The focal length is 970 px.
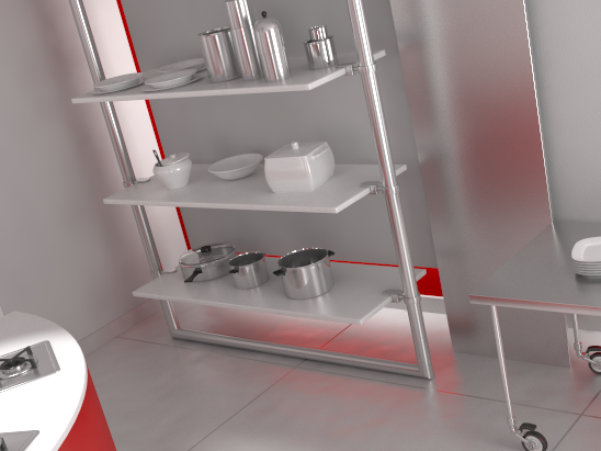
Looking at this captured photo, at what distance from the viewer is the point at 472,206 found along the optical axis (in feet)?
13.6

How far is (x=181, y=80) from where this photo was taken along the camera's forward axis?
4.40 m

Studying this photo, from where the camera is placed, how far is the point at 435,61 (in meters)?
4.00

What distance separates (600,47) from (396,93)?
3.15 feet

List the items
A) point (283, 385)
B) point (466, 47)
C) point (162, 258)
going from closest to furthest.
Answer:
1. point (466, 47)
2. point (283, 385)
3. point (162, 258)

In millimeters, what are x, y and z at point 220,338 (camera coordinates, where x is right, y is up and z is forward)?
(-420, -600, 5155)

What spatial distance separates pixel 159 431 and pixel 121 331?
132 cm

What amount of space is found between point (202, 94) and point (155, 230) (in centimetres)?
184

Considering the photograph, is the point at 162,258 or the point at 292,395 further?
the point at 162,258

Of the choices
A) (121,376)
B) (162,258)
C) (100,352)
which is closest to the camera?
(121,376)

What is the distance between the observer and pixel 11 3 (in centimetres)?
510

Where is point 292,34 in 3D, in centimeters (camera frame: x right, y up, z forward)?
(-3, 87, 451)

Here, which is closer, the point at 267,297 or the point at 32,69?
the point at 267,297

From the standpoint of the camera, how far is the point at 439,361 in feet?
14.7

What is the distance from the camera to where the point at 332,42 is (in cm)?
405

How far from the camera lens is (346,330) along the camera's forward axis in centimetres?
502

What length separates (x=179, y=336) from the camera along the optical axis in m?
5.37

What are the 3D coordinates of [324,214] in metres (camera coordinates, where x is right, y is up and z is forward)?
(0.12, 0.05, 4.81)

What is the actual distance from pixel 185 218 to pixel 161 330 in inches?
26.0

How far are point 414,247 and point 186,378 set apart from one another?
135 cm

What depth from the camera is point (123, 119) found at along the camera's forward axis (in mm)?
5665

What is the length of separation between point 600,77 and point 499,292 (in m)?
0.93

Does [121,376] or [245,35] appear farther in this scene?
[121,376]
